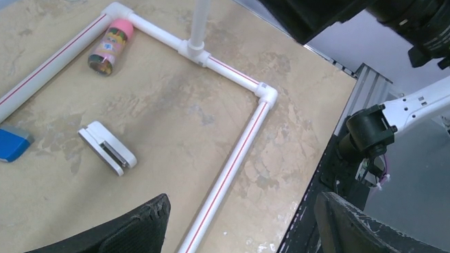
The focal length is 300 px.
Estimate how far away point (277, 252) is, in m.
0.529
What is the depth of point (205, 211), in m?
0.503
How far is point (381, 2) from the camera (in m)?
0.248
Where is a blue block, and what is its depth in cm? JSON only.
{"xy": [12, 139], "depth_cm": 45.9}
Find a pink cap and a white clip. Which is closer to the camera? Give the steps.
Pink cap: at (121, 24), depth ≈ 59.3 cm
White clip: at (110, 149), depth ≈ 49.6 cm
Compare the depths: 49.6 < 59.3
Answer: white clip
